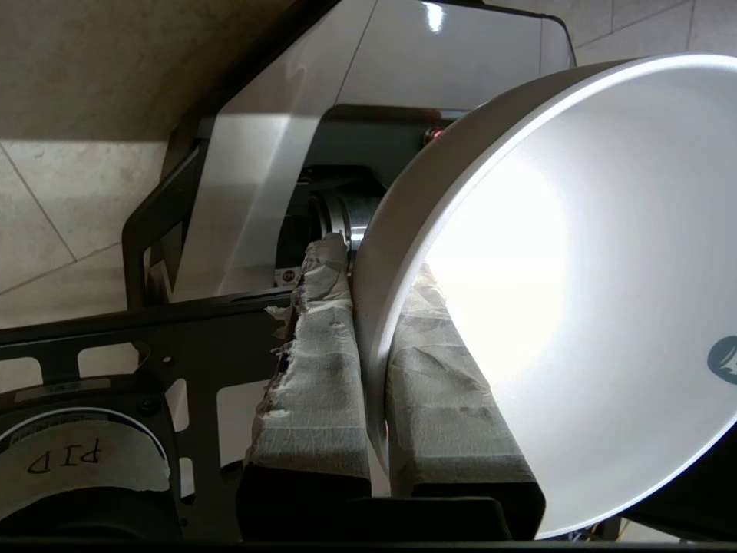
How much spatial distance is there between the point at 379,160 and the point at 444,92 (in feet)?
0.28

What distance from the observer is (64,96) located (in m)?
0.53

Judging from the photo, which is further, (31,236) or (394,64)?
(31,236)

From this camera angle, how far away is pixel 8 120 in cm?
51.0

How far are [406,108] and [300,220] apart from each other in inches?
5.70

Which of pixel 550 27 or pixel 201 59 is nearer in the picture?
pixel 550 27

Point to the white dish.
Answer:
(597,291)

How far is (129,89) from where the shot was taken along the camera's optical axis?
557 millimetres

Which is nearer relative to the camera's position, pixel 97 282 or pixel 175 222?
pixel 175 222

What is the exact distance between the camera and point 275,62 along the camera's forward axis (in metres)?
0.40

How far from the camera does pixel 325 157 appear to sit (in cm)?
45.3

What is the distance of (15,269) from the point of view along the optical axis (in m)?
0.57

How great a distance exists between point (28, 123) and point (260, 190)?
12.37 inches

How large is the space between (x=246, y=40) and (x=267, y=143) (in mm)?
261

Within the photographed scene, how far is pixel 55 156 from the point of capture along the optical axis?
0.55 meters

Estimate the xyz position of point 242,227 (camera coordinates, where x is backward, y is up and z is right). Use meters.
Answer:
(-0.434, 0.043, -0.112)

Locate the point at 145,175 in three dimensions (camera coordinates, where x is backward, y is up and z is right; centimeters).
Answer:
(-60.1, 12.6, -27.9)

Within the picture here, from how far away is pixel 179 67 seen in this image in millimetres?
574
